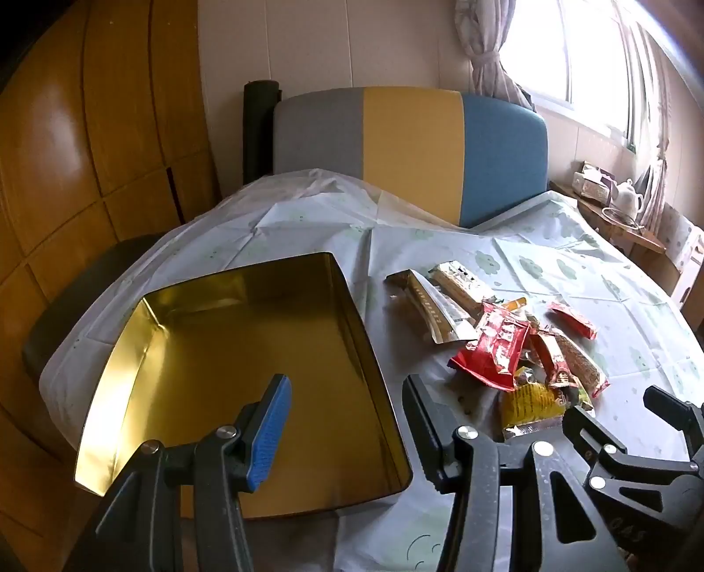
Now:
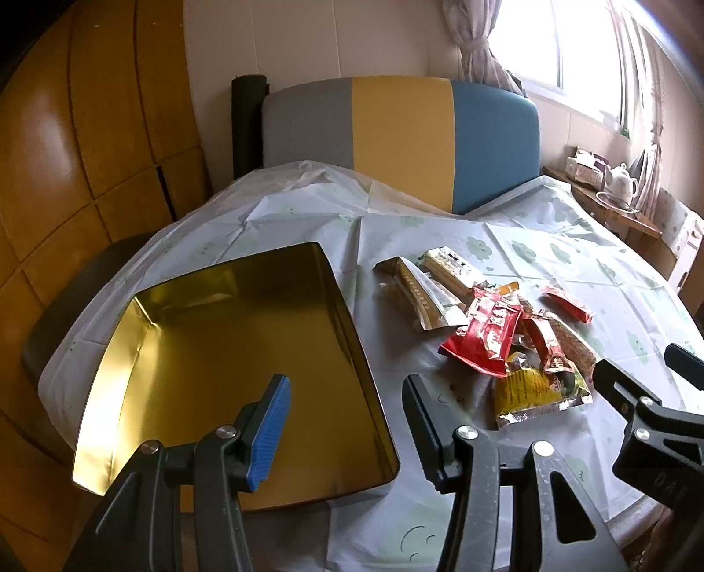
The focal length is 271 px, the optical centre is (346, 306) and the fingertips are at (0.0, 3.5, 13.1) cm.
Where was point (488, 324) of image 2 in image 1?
[496, 339]
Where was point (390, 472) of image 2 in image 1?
[398, 482]
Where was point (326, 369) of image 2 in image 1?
[335, 379]
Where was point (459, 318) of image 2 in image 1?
[469, 333]
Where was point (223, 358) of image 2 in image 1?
[230, 364]
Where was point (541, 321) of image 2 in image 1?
[547, 337]
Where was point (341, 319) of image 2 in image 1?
[352, 330]
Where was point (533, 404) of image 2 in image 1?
[539, 417]
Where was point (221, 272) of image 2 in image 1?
[231, 277]
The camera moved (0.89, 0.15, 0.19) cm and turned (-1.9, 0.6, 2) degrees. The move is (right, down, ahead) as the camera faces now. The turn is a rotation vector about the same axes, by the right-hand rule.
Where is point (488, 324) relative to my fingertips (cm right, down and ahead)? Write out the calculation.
Match in image 1: (496, 339)
Lens distortion: too large to triangulate
Depth by eye ≈ 21.9 cm
Right of the camera ≈ 12.7 cm
Down from the camera ≈ 1.6 cm
Offset = (right, down, depth) - fingertips = (12.7, 1.6, 21.9) - (0.0, 3.5, 13.1) = (12.7, -1.9, 8.8) cm
Would the fingertips close on that exact spot? no
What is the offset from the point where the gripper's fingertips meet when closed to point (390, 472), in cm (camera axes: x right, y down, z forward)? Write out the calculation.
Match in image 1: (398, 482)
Lens distortion: too large to triangulate
Depth by eye ≈ 15.9 cm
Right of the camera ≈ 3.1 cm
Down from the camera ≈ 11.4 cm
Offset = (right, down, depth) - fingertips = (3.1, 11.4, 15.9) - (0.0, 3.5, 13.1) = (3.1, 7.9, 2.8) cm
Would the fingertips close on that exact spot? no
